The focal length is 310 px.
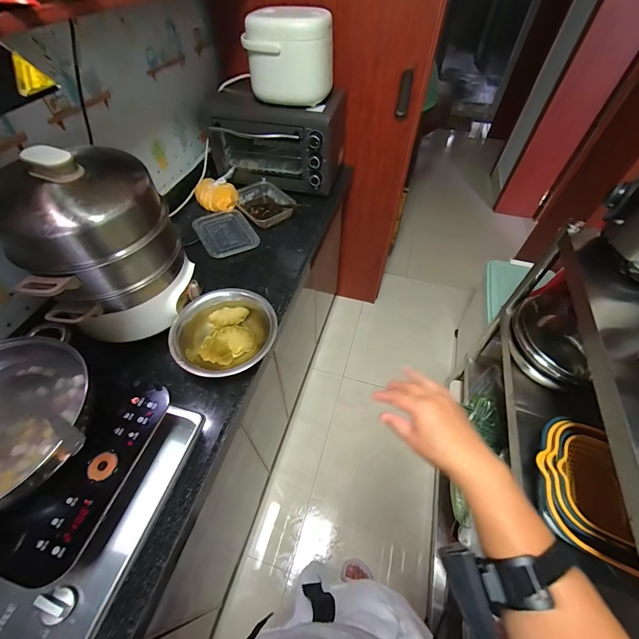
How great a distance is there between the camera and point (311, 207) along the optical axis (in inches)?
43.13

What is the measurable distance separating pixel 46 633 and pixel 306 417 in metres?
1.050

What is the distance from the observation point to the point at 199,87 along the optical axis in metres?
1.050

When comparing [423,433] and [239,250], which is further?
[239,250]

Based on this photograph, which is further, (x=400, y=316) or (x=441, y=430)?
(x=400, y=316)

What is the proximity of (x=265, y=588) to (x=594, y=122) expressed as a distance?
2.846 meters

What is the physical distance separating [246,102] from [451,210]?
1.963m

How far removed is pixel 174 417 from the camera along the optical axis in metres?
0.610

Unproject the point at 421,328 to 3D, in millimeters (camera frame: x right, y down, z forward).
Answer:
(690, 61, 2093)

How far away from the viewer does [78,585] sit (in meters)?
0.456

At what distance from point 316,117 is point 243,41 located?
256 mm

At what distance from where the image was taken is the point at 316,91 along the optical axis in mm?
890

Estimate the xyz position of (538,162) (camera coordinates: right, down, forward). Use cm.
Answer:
(145.3, -104.4, 204.4)

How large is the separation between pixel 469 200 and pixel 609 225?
1.999m

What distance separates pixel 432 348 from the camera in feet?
6.821

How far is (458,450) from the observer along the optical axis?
1.076 feet

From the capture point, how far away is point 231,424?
620 mm

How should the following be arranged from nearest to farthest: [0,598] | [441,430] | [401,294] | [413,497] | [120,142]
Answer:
1. [441,430]
2. [0,598]
3. [120,142]
4. [413,497]
5. [401,294]

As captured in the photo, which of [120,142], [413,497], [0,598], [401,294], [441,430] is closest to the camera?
[441,430]

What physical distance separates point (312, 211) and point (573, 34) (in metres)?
1.999

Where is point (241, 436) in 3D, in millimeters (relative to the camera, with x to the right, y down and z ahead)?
(-178, 268, 706)

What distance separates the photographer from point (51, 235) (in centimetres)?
47.8

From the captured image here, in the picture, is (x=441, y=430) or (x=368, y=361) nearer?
(x=441, y=430)
